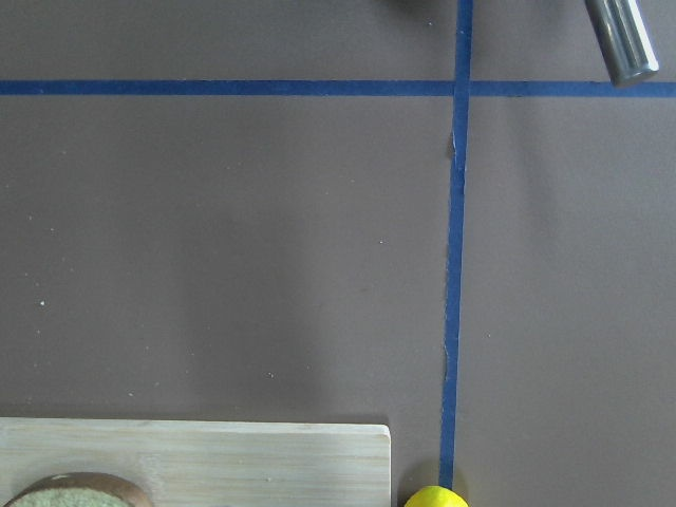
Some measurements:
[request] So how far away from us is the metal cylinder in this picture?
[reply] around 21.6 cm
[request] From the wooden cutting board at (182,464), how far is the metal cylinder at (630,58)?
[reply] around 36.7 cm
